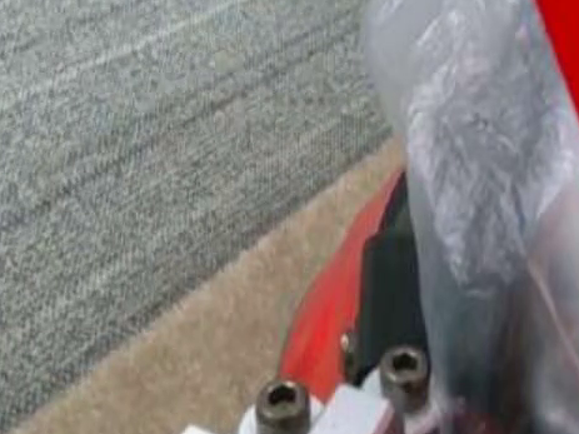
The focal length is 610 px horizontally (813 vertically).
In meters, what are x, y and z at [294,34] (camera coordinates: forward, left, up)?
(0.599, -0.007, 0.133)

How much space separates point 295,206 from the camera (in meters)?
0.501

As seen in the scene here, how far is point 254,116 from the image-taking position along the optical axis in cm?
53.9

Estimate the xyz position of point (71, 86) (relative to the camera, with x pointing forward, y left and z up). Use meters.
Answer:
(0.513, 0.167, 0.077)

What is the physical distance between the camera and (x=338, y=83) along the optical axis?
0.581m

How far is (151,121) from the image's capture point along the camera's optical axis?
512mm

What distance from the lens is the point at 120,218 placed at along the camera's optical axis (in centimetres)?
46.7

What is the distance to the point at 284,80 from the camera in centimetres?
56.7

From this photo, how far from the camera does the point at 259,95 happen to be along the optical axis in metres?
0.551

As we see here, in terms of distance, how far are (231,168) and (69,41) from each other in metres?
0.155

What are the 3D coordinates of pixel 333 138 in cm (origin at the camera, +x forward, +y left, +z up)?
(54.7, -4.1, 5.3)

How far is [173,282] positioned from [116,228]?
51 mm

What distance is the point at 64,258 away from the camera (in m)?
0.443

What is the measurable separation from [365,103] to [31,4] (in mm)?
289

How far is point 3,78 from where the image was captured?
1.650 feet
